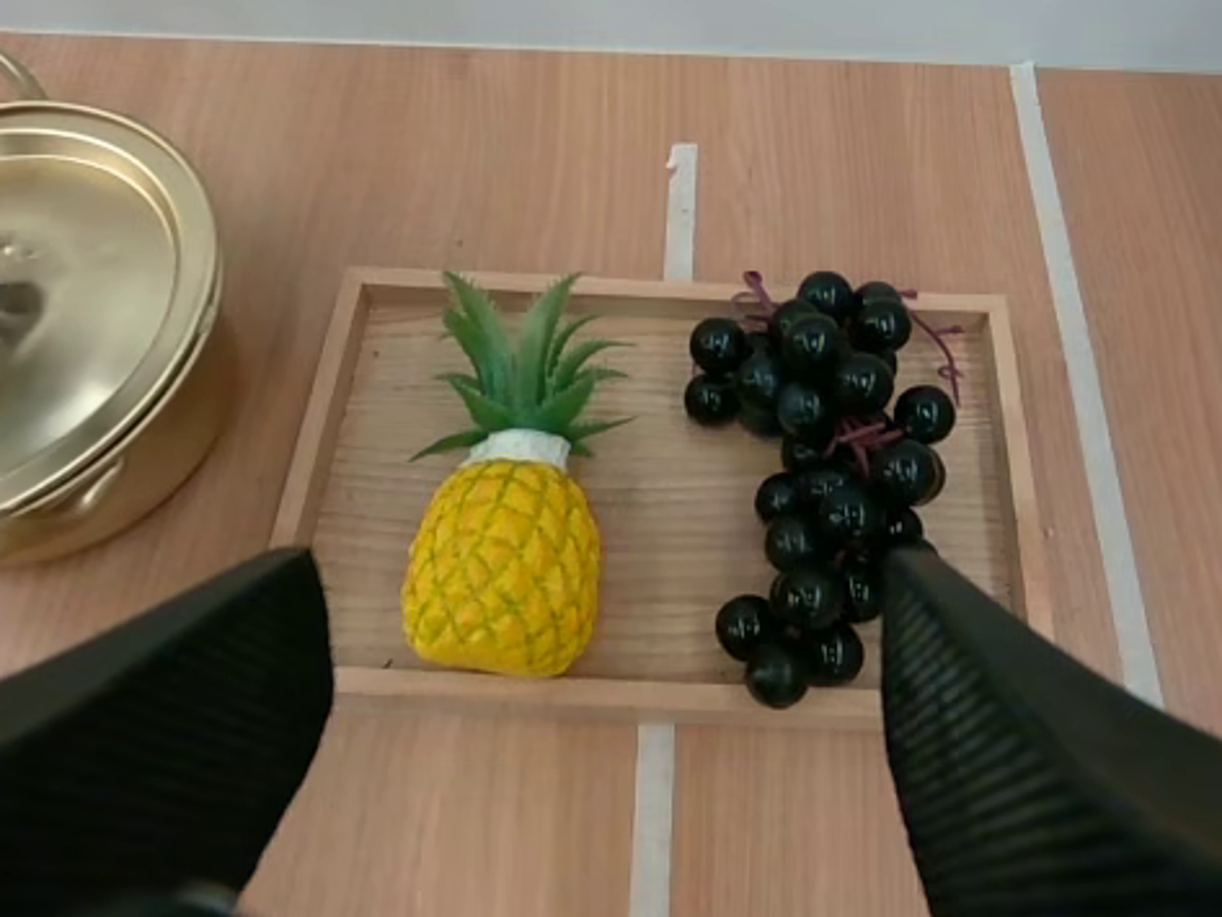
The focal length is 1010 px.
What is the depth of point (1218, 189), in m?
0.453
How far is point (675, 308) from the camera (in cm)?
39.4
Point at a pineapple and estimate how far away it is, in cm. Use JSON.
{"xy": [507, 551], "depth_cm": 29.1}
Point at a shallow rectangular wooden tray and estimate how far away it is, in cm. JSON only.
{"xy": [667, 481], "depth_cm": 36.5}
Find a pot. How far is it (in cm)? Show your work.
Pixel: (52, 262)
Endpoints: (56, 104), (56, 556)
Size in pixels = 556 - 104 = 452 px
True size: about 16.2 cm
Distance from the camera = focal length * true size / size in pixels = 1010 * 16.2 / 452 = 36.2 cm
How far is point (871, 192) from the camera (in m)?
0.447
